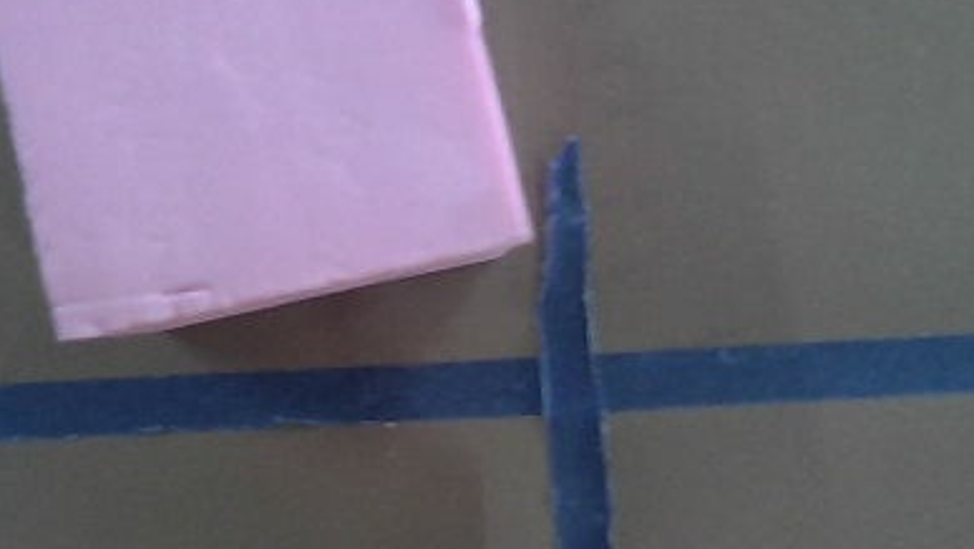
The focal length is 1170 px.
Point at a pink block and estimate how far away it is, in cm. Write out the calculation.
Position in the image: (230, 6)
Endpoints: (9, 110), (477, 2)
Apparent span = √((477 - 9)² + (110 - 2)²) = 480 px
Real span ≈ 6.2 cm
Depth = focal length · real span / apparent span = 1170 · 6.2 / 480 = 15.1 cm
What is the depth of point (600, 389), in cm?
19.8
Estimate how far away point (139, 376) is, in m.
0.20
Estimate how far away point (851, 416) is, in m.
0.20
